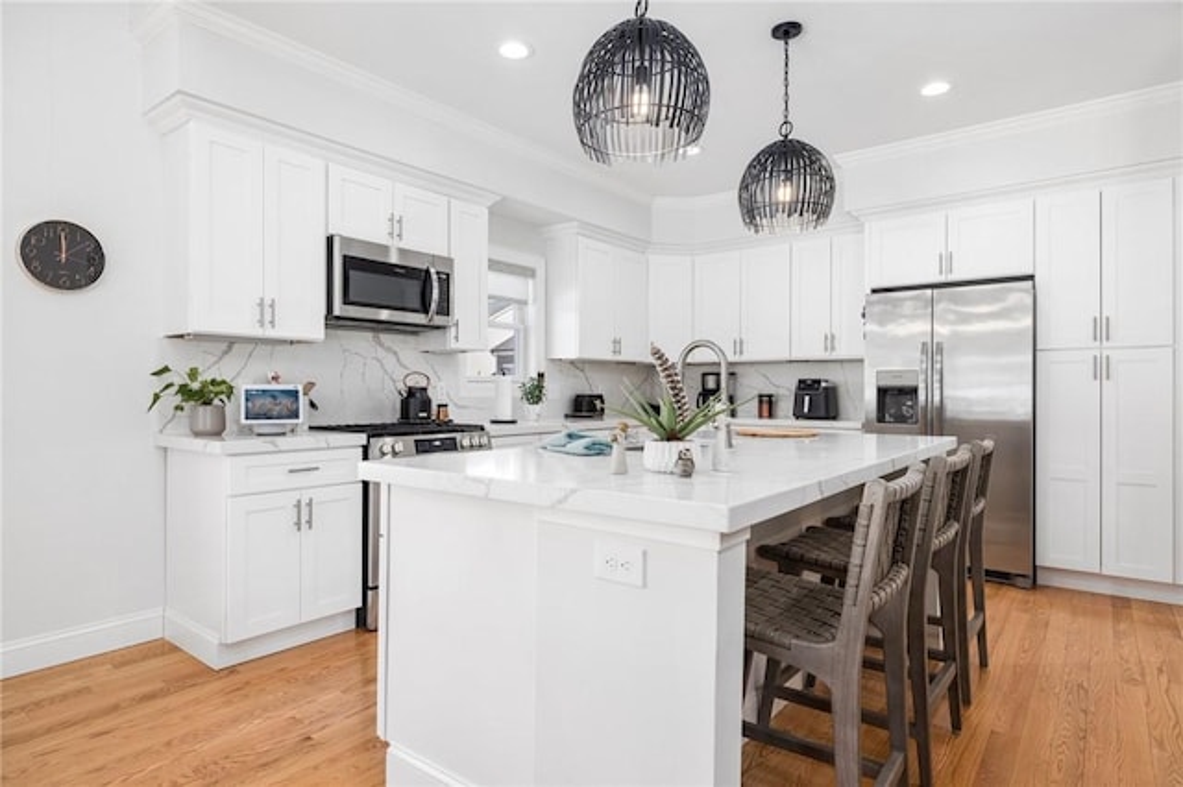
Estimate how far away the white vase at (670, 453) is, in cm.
181.7
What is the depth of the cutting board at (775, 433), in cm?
325.5
